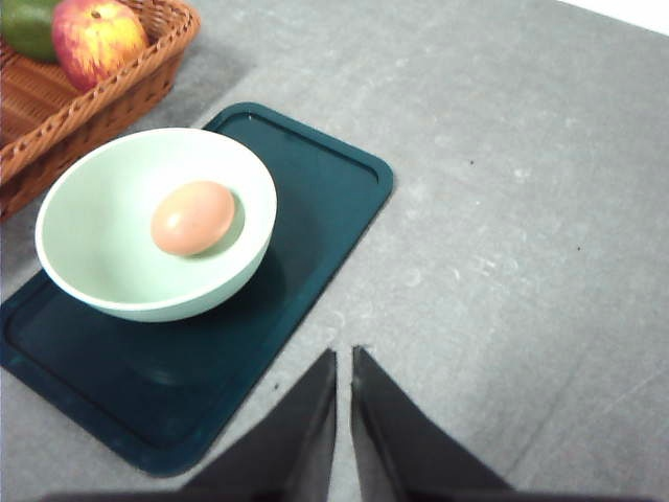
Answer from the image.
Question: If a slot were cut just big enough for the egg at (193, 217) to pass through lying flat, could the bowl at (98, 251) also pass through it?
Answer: no

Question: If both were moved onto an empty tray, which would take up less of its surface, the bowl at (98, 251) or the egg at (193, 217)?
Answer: the egg

